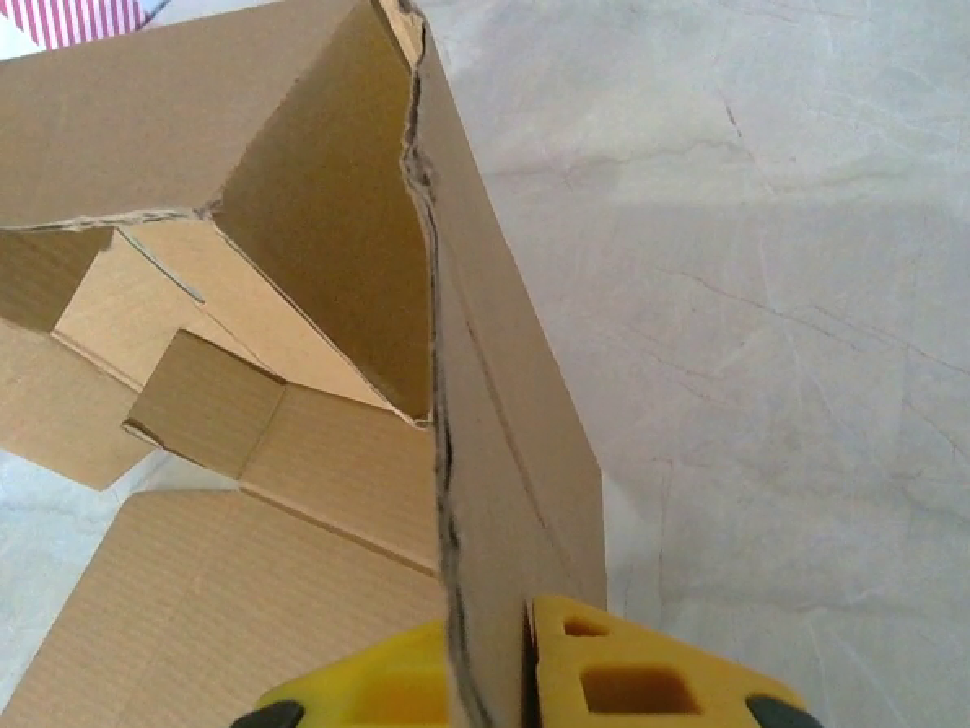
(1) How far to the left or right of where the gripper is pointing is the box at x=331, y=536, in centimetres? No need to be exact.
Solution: left: 7 centimeters
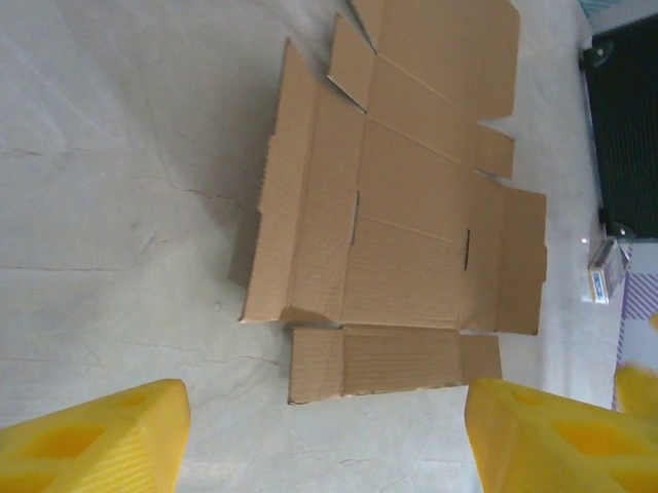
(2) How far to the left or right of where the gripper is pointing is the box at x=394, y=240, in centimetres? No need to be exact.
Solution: right: 5 centimeters
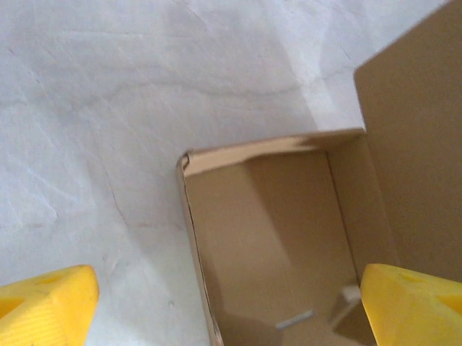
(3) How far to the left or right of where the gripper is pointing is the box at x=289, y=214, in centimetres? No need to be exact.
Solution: right: 6 centimeters
